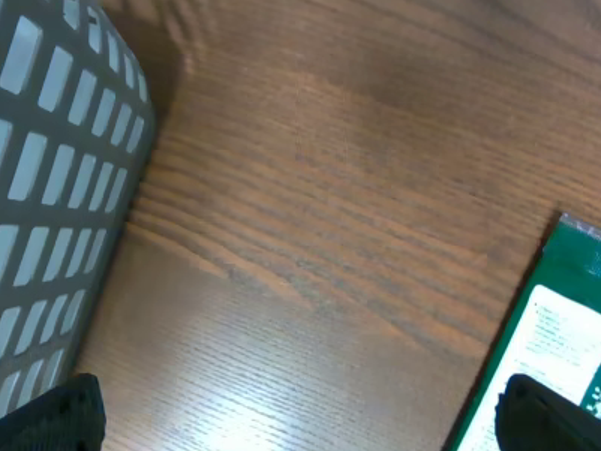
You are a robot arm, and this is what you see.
the depth at point (553, 50)? Give it in mm. Tell me briefly.
=> Point (553, 50) appears at a camera distance of 309 millimeters.
the depth at point (430, 360)? Give it in mm. Tell me briefly.
=> Point (430, 360) appears at a camera distance of 303 millimeters.
the depth at point (489, 48)? Give it in mm. Tell me briefly.
=> Point (489, 48) appears at a camera distance of 313 millimeters.
